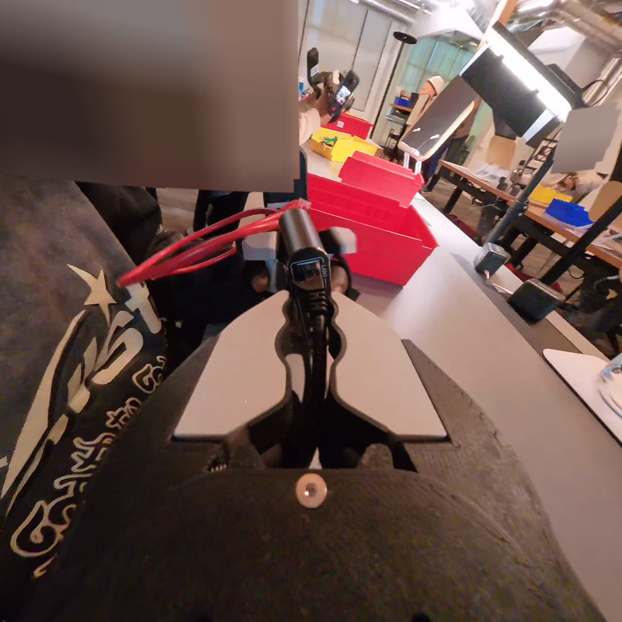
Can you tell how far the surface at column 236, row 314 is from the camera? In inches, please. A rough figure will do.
13 inches
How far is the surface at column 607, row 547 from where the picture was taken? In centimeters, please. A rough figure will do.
25 centimeters
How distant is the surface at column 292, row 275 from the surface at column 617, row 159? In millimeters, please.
2258 millimeters
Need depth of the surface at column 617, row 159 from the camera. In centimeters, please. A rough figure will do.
141 centimeters
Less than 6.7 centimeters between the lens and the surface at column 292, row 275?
No
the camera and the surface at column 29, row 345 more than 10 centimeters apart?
Yes
